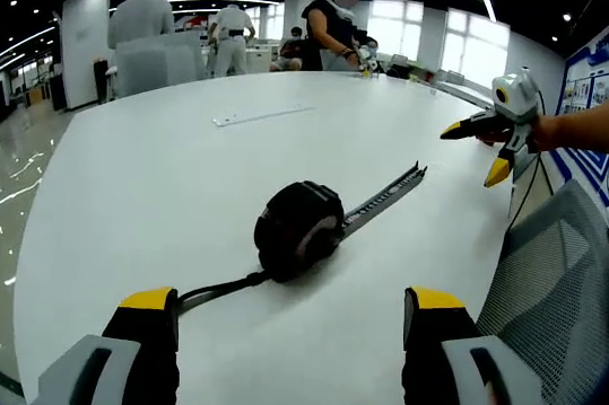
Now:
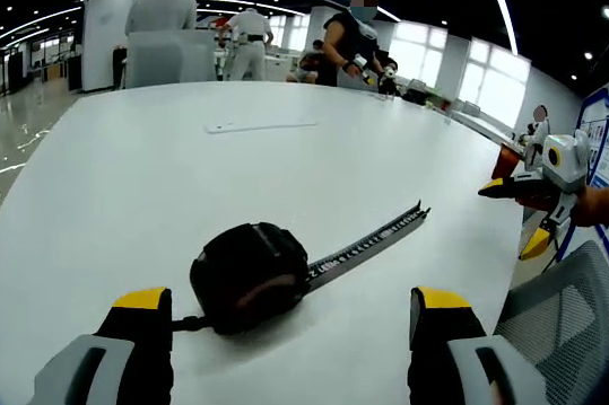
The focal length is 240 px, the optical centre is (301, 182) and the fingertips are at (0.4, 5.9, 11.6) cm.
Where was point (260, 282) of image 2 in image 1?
[314, 224]
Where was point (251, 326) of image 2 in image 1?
[303, 270]
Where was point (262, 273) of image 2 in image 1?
[314, 218]
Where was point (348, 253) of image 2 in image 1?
[366, 207]
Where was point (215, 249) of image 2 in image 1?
[275, 205]
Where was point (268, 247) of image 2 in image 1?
[317, 195]
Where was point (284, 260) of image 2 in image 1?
[329, 204]
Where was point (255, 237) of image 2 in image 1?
[306, 189]
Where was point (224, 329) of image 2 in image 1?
[281, 278]
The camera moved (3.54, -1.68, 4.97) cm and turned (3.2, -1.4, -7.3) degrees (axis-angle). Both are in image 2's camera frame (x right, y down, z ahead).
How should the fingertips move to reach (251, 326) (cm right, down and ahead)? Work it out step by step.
In image 1: (303, 270)
Lens distortion: too large to triangulate
Estimated depth ≈ 16.2 cm
Right of the camera ≈ -4.0 cm
Down from the camera ≈ 11.5 cm
From the fingertips = (right, down, depth) − fingertips = (-4.0, 11.5, 16.2) − (0.4, 5.9, 11.6) = (-4.4, 5.6, 4.6) cm
Between the fingers? no
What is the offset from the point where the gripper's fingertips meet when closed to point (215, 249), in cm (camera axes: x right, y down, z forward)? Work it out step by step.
In image 1: (275, 205)
Lens distortion: too large to triangulate
Estimated depth ≈ 14.1 cm
Right of the camera ≈ -5.5 cm
Down from the camera ≈ 4.3 cm
From the fingertips = (right, down, depth) − fingertips = (-5.5, 4.3, 14.1) − (0.4, 5.9, 11.6) = (-5.9, -1.6, 2.5) cm
Between the fingers? no
